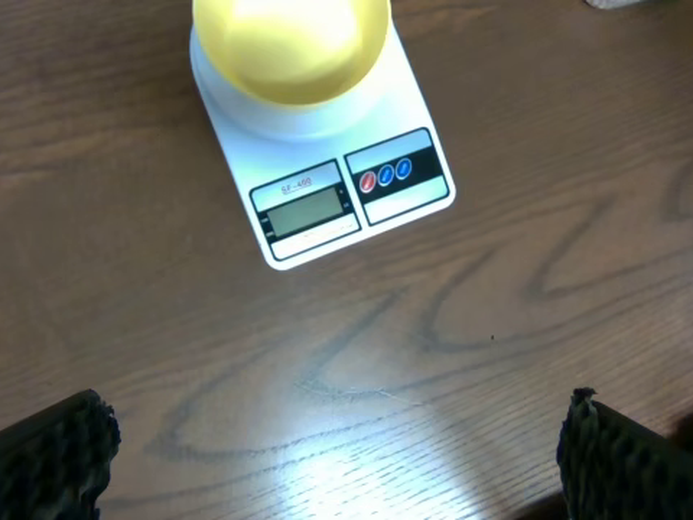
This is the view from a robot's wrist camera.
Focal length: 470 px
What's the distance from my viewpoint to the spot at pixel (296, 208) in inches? About 13.3 inches.
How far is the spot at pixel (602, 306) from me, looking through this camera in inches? About 15.0 inches.
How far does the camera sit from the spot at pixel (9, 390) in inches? About 12.8 inches.
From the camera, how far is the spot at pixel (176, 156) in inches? About 13.7 inches.
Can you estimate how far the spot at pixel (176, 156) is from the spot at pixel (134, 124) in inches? About 1.5 inches.
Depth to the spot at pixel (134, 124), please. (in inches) About 13.6 inches.
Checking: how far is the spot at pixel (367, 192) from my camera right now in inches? About 13.6 inches.
